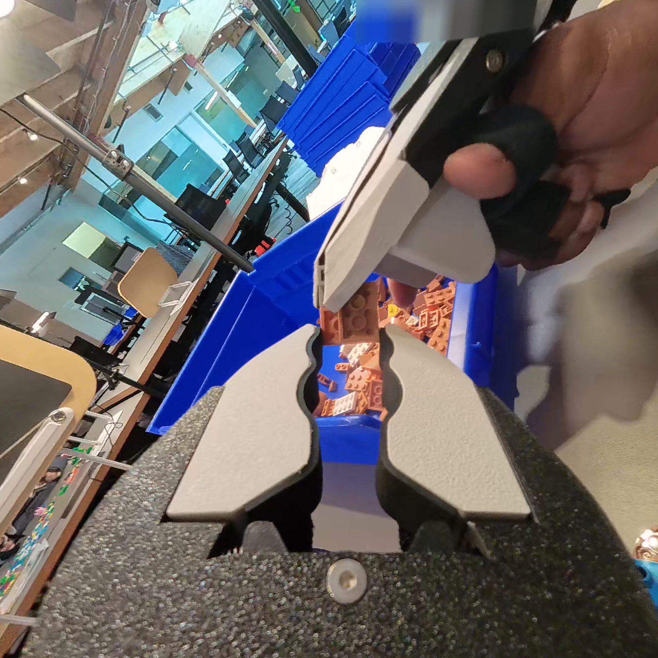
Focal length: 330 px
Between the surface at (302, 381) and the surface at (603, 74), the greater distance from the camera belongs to the surface at (603, 74).
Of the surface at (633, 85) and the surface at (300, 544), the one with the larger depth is the surface at (300, 544).
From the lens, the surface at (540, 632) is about 4 cm away.
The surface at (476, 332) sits 18 cm from the camera.
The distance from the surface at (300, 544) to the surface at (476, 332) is 18 cm.
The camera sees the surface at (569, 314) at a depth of 20 cm.
